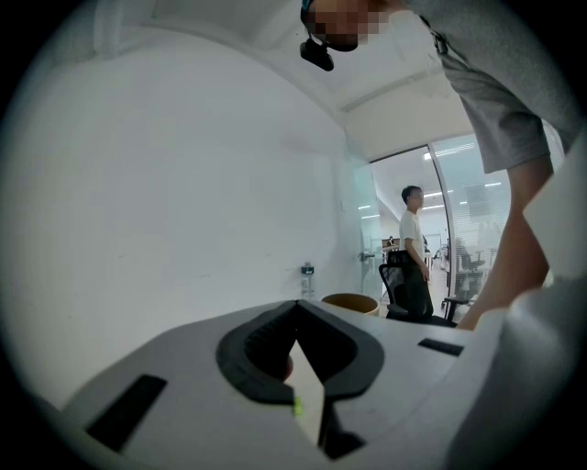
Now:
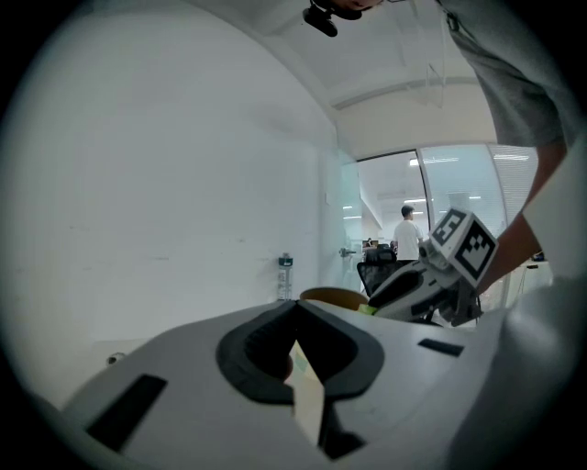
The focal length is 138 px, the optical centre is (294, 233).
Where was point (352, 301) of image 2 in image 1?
[365, 304]
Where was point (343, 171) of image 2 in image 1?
[356, 174]
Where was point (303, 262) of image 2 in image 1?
[324, 269]
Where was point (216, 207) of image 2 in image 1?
[245, 229]
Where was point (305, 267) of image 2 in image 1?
[326, 274]
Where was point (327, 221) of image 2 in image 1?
[345, 228]
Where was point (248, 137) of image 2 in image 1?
[264, 161]
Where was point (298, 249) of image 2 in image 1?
[319, 257]
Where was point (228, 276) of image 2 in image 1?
[259, 286]
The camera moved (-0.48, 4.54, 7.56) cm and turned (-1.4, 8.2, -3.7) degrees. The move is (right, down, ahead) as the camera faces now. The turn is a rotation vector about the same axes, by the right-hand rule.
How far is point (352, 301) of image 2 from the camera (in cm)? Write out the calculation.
Same point in image 1: (365, 304)
Lens distortion: too large to triangulate
Depth ≈ 35.2 cm
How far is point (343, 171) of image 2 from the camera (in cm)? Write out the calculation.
Same point in image 1: (356, 174)
Lens distortion: too large to triangulate
Depth ≈ 146.8 cm
